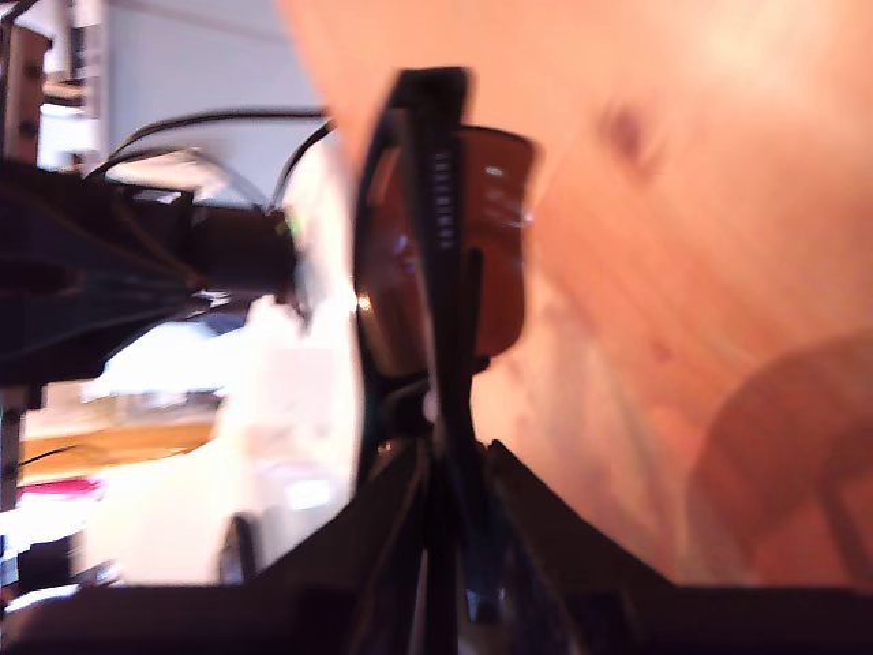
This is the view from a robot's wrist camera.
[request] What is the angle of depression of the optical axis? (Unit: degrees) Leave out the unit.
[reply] 31
